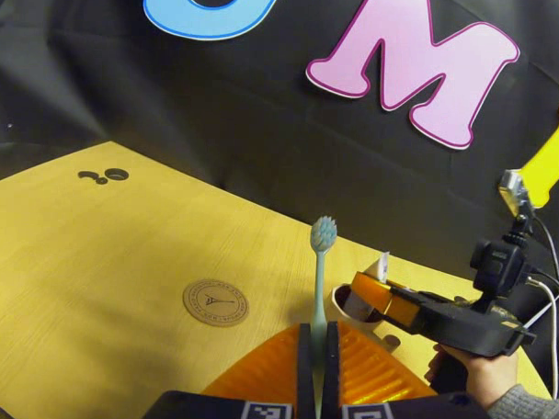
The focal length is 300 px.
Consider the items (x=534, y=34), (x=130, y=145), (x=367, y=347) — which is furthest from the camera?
(x=130, y=145)

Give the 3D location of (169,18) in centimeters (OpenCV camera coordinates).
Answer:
(-23.5, -41.4, 43.4)

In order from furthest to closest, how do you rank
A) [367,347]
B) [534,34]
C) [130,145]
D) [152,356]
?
[130,145] > [534,34] > [152,356] > [367,347]

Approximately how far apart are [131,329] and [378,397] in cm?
31.7

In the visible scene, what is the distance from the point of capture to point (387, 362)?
97mm

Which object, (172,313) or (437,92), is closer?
(172,313)

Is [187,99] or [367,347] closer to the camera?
[367,347]

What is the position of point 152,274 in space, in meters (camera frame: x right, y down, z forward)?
(-0.187, 0.107, 0.393)

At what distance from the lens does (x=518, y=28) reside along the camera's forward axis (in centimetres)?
32.7

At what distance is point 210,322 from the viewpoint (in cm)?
35.3

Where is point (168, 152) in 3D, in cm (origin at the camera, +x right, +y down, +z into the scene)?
(-27.5, -15.2, 67.5)

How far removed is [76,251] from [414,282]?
63.6 cm

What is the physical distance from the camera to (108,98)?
1.909 ft

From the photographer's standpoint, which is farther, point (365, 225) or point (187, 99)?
point (365, 225)

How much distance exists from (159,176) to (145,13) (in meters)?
0.42

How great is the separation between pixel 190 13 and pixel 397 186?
0.59 meters

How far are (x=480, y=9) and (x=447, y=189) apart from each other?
1.474ft

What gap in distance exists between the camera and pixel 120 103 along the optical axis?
0.59 metres

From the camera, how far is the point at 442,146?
0.51 metres

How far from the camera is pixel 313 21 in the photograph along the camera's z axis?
416mm

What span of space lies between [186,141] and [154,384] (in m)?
0.56

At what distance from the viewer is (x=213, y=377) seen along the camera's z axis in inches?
10.95

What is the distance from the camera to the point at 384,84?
461mm
